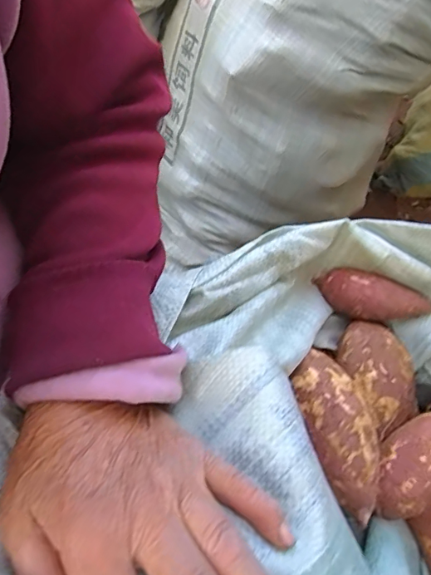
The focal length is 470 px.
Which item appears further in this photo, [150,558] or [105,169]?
[105,169]

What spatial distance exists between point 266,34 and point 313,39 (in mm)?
51

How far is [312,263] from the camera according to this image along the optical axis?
0.395m

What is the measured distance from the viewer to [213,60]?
588 mm

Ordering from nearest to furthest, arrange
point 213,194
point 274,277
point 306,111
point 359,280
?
1. point 274,277
2. point 359,280
3. point 306,111
4. point 213,194

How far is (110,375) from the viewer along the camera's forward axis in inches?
8.21

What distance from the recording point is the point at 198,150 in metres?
0.675

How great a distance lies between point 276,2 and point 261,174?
195 millimetres

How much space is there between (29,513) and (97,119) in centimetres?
19.0

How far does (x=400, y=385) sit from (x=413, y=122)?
0.770 metres

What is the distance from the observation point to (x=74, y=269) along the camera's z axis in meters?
0.221

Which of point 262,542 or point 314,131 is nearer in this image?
point 262,542

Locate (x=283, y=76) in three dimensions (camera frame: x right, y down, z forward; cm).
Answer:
(7.8, -24.2, 55.3)

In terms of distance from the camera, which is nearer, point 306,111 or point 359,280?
point 359,280

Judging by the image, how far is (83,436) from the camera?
201mm

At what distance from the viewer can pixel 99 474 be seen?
19.0cm

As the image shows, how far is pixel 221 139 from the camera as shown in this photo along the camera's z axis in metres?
0.647

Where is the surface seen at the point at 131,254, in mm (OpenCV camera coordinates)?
(-43, -17, 243)

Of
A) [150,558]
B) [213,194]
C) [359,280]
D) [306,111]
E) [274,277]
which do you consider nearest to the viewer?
[150,558]

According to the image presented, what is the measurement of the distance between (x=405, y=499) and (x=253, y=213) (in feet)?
1.545

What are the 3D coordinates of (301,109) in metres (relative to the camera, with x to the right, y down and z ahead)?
(0.106, -0.218, 0.588)

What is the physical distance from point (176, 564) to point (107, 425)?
0.064 m

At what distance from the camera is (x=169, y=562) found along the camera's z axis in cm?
17.4
